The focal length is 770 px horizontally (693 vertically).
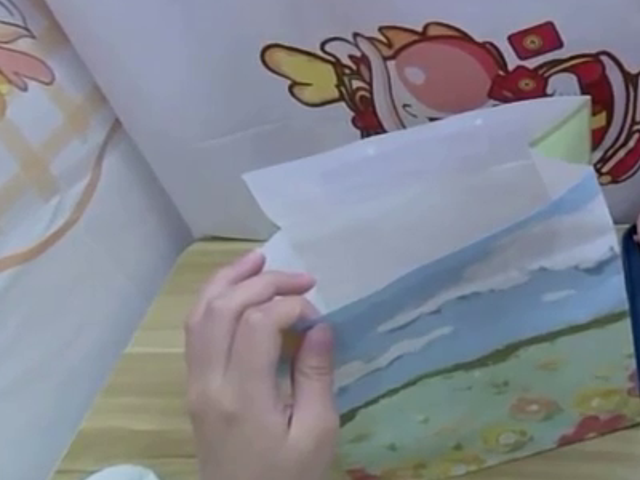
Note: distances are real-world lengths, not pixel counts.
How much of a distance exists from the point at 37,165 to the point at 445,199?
35.5cm

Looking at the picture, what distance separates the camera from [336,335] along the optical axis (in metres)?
0.401

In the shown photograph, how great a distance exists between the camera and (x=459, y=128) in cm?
46.0

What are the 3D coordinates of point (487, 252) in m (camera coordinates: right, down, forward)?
(0.084, 0.008, 0.392)

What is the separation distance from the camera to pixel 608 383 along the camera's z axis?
1.656ft

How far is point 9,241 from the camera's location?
0.689 meters

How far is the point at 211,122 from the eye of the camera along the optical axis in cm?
77.4

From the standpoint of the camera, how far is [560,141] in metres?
0.436

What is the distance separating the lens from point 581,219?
1.276ft

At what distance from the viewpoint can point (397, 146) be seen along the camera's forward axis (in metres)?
0.462

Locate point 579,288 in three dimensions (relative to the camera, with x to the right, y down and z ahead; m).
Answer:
(0.149, 0.033, 0.436)

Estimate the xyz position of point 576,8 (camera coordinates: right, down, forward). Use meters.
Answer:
(0.183, -0.190, 0.534)

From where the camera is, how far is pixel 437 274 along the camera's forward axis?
400 mm
